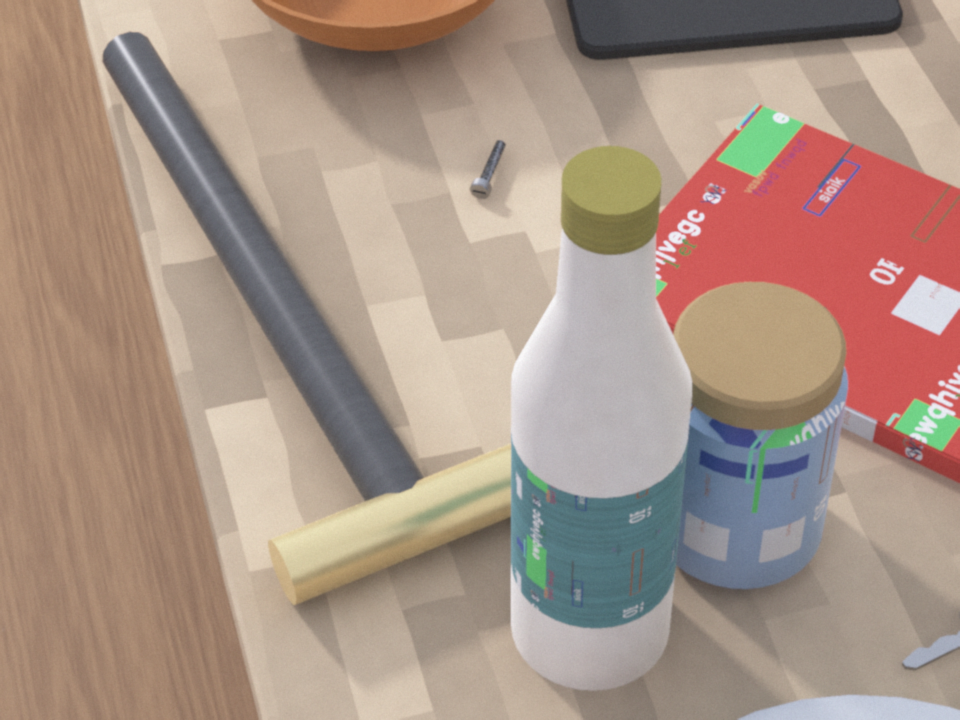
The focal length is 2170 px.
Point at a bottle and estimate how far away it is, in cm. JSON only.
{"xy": [599, 440], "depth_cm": 69.9}
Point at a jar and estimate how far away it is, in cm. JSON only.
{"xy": [758, 432], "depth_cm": 76.4}
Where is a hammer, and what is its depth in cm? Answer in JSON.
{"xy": [312, 362], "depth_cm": 88.1}
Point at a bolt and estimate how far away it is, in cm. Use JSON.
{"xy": [483, 182], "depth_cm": 97.2}
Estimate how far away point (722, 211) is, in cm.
95.4
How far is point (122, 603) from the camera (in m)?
1.69
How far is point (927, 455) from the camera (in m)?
0.87
